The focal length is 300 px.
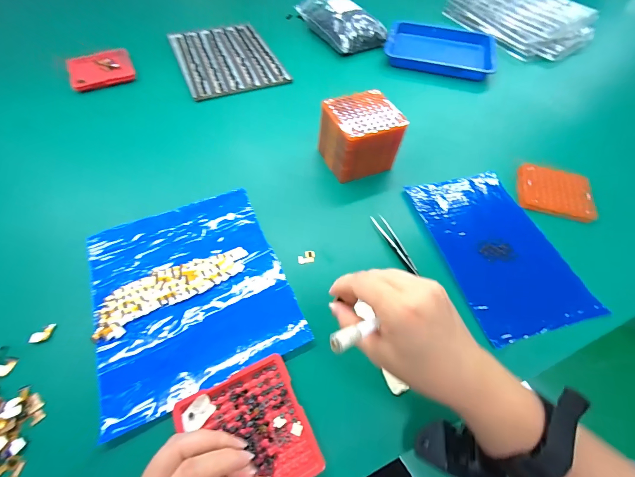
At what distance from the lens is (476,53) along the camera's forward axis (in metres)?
0.642

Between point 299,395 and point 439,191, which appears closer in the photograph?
point 299,395

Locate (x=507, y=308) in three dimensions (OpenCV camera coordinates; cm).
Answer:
(21.0, 7.7, 33.2)

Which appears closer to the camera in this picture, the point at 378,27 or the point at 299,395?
the point at 299,395

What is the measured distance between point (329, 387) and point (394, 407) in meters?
0.062

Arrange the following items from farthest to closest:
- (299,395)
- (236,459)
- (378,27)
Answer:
1. (378,27)
2. (299,395)
3. (236,459)

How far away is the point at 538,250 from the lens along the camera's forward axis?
0.374 m

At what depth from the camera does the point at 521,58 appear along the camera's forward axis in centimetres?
64.7

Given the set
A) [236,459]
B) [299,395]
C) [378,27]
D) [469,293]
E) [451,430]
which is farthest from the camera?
[378,27]

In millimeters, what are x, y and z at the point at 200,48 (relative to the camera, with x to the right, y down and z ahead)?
(-239, -389, 615)

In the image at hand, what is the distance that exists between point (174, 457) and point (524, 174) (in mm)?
519

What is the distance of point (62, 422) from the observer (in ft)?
0.852

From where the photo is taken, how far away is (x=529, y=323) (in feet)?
1.064

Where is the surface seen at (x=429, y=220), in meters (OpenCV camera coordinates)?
(0.146, -0.024, 0.391)

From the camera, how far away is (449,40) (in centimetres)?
66.3

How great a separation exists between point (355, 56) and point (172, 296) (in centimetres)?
57.9

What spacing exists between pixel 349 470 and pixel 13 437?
0.909 ft

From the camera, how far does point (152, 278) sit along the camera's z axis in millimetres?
333

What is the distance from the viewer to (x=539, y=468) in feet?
0.633

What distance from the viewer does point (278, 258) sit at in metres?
0.356

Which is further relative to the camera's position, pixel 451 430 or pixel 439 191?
pixel 439 191

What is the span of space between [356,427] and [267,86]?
0.547 meters

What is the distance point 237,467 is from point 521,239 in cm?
39.3
